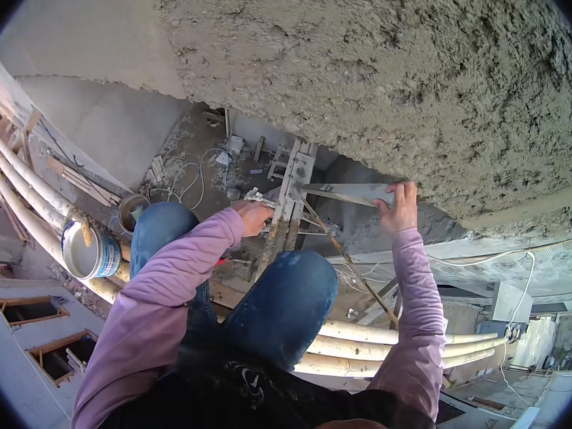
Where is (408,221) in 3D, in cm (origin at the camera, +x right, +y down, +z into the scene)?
(26.7, 1.5, 42.7)

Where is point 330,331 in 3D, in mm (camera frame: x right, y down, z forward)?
(176, 466, 779)

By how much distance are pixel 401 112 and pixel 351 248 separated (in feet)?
5.063

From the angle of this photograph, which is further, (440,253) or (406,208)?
(440,253)

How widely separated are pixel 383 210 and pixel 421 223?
70.7 centimetres

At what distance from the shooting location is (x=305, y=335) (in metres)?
0.407

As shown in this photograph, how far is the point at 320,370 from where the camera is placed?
0.691m

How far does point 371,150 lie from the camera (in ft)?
1.352

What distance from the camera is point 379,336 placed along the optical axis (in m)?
0.802

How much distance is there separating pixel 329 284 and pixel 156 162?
3.957 metres

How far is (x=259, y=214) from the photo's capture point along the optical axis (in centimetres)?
46.6

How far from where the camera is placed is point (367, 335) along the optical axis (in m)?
0.794

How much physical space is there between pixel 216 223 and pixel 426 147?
412mm

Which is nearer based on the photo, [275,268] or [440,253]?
[275,268]

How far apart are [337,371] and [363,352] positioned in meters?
0.152

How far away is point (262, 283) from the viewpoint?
0.449m

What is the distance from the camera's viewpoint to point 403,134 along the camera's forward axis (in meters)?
0.332

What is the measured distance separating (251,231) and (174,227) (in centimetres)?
15.9

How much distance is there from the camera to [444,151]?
1.026 feet

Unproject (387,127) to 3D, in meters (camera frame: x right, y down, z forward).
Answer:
(0.174, -0.151, 0.332)

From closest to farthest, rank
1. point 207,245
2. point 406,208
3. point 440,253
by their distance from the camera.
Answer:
point 207,245 → point 406,208 → point 440,253

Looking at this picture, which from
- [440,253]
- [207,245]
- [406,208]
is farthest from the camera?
[440,253]
